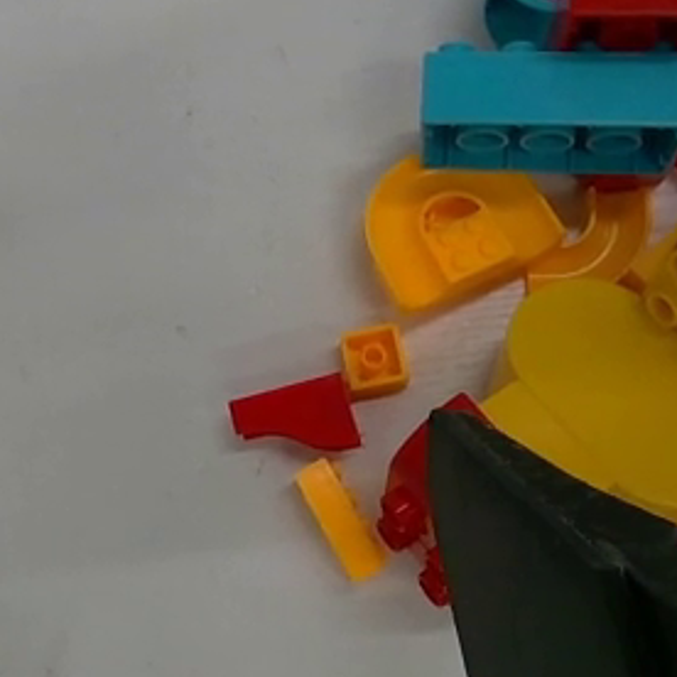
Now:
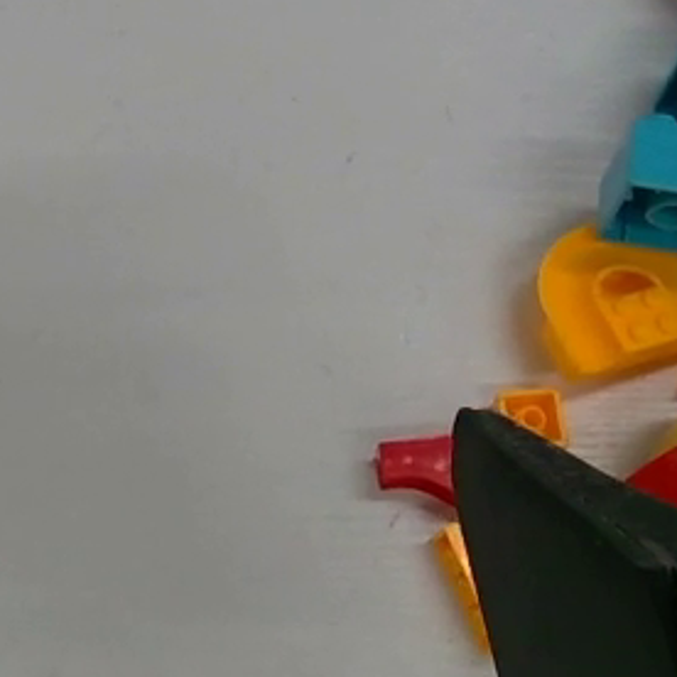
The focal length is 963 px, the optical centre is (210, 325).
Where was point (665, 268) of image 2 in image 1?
[490, 188]
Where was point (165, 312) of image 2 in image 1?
[30, 295]
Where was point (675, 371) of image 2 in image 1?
[517, 286]
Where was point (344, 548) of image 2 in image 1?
[216, 499]
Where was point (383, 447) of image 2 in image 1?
[244, 400]
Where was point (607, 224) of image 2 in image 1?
[424, 154]
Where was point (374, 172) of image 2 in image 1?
[213, 124]
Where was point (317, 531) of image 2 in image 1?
[190, 486]
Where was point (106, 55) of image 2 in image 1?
out of view
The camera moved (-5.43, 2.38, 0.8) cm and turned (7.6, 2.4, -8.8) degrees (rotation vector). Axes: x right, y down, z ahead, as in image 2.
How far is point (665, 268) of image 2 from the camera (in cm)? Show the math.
In image 1: (490, 188)
Lens distortion: small
Without the rotation = (490, 188) rotated by (-7.6, -2.4, 8.8) degrees = (453, 357)
Shift in x = 453 − 665 = -212 px
Pixels from centre = 453 − 210 = 243 px
Depth = (focal length × move right − pixels from centre × move ahead) ÷ shift = (963 × (-5.43) − 243 × 0.8) ÷ (-212) = (-5229.09 − 194.4) ÷ (-212) = -5423.49 ÷ (-212) = 25.6 cm
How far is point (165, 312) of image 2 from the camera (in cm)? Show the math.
In image 1: (30, 295)
Lens distortion: small
Without the rotation = (30, 295) rotated by (-7.6, -2.4, 8.8) degrees = (-16, 392)
Shift in x = -16 − 165 = -181 px
Pixels from centre = -16 − 210 = -226 px
Depth = (focal length × move right − pixels from centre × move ahead) ÷ shift = (963 × (-5.43) − (-226) × 0.8) ÷ (-181) = (-5229.09 − (-180.8)) ÷ (-181) = -5048.29 ÷ (-181) = 27.9 cm
